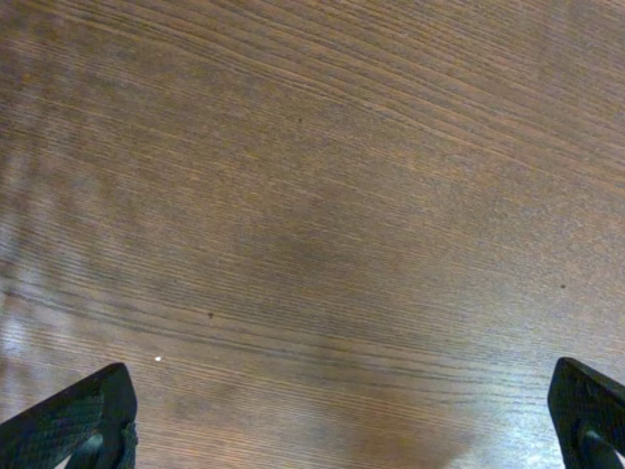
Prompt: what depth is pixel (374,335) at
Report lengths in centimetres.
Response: 27.5 cm

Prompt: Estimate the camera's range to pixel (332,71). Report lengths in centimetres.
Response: 24.3 cm

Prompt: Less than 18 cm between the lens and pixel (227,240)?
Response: no

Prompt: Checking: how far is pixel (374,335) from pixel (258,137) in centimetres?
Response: 14.4 cm

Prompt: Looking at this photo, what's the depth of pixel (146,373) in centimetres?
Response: 27.1 cm

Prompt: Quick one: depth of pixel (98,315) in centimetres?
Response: 26.2 cm

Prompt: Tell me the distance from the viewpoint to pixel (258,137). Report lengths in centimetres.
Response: 24.8 cm

